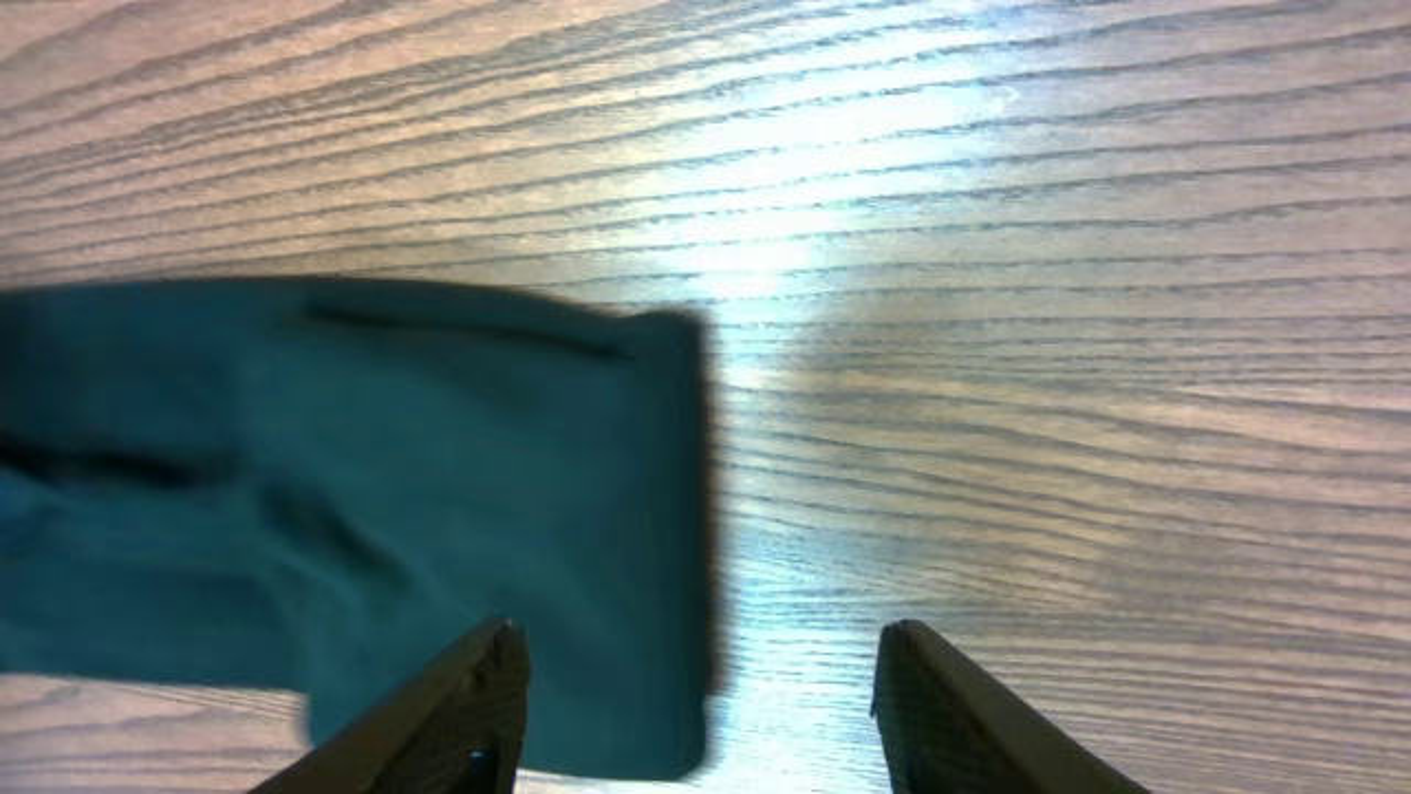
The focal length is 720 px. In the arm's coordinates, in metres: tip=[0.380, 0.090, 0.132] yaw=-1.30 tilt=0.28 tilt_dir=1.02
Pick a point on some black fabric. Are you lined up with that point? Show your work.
Black fabric: pixel (331, 466)
Where the gripper would land: (784, 407)
Offset right in the image ≈ -0.168 m
Offset up in the image ≈ -0.033 m
Image right, in the arm's axes = (cos(yaw), sin(yaw)) = (cos(-1.30), sin(-1.30)) = (0.267, -0.964)
Image up, in the arm's axes = (-sin(yaw), cos(yaw)) = (0.964, 0.267)
Move = offset right · image right + offset up · image up = -0.168 · (0.267, -0.964) + (-0.033) · (0.964, 0.267) = (-0.077, 0.153) m
Goal = tip + move = (0.380, 0.090) + (-0.077, 0.153) = (0.303, 0.243) m
Distance to move = √((-0.077)² + 0.153²) = 0.171 m
Lined up (within 0.02 m)? 0.171 ≥ 0.02, so no
